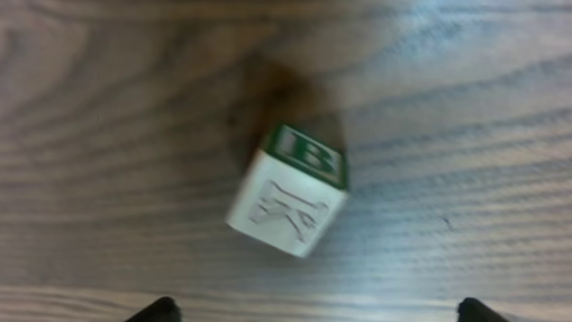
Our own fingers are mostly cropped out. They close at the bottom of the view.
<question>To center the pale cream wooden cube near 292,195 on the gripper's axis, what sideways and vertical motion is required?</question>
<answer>Left: 0.5 cm, up: 2.1 cm</answer>
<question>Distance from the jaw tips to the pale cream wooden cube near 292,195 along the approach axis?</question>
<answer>2.9 cm</answer>
